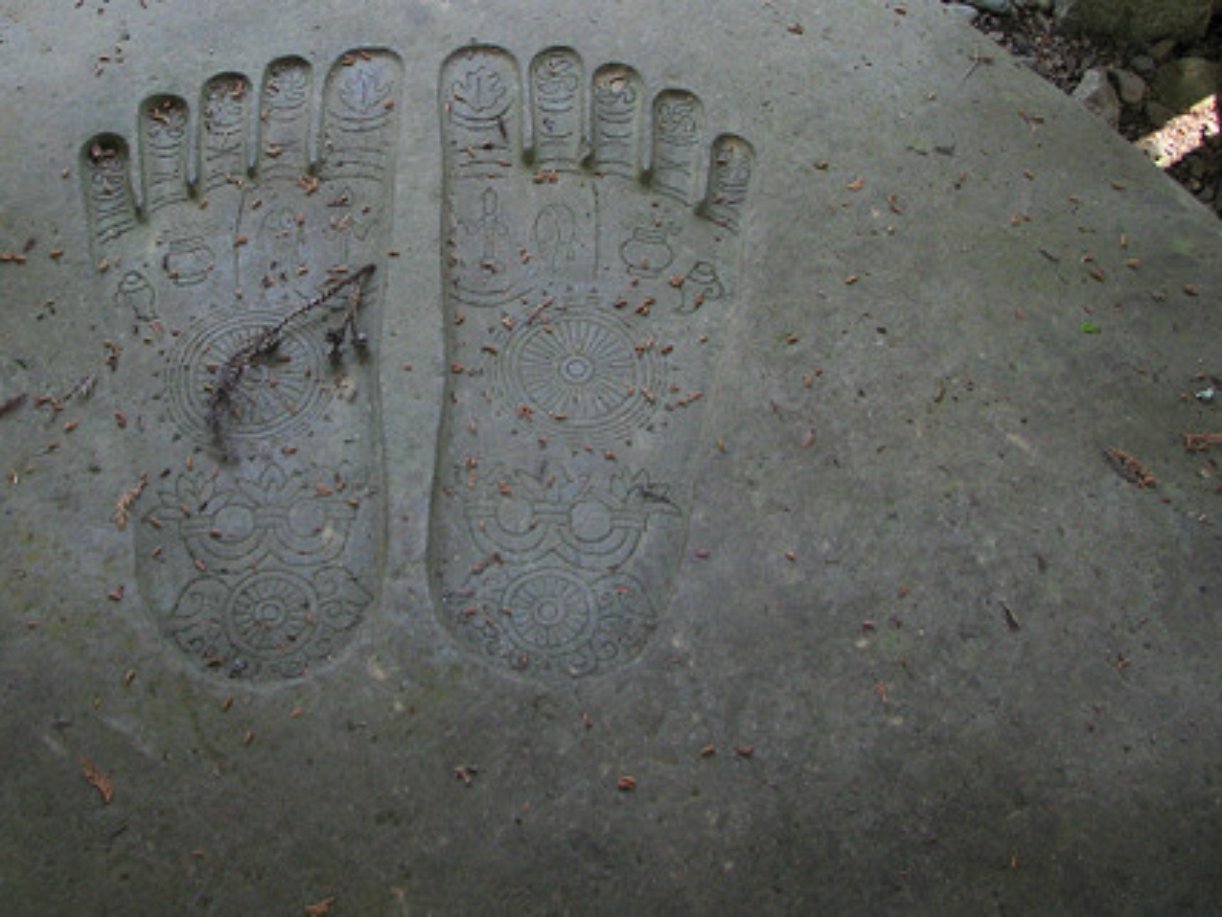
Tell me the distance from the viewpoint to the right footprint carving at pixel (x=573, y=352).
[A] 397cm
[B] 117cm
[C] 730cm
[D] 216cm
-> [B] 117cm
Do you know how wide the pair of carved footprints at pixel (x=518, y=329) is?
[A] 20cm
[B] 40cm
-> [B] 40cm
What's the range from the camera to the carved stone footprint at pixel (x=254, y=355)?
[A] 55cm
[B] 117cm
-> [B] 117cm
How far is the pair of carved footprints at pixel (x=518, y=329) from me, looking through this camera?
[A] 118cm
[B] 71cm
-> [A] 118cm
